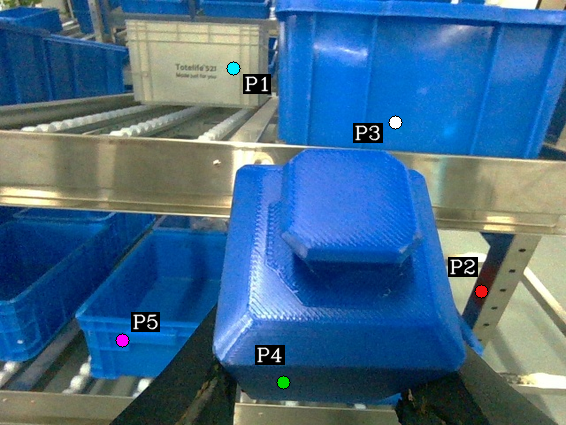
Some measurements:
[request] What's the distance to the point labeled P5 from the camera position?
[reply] 73.0 cm
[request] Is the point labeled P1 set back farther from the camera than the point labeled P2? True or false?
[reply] true
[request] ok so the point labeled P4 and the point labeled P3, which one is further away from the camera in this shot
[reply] the point labeled P3
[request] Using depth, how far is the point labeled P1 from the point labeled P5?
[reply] 76.4 cm
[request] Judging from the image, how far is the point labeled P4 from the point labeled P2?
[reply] 81.1 cm
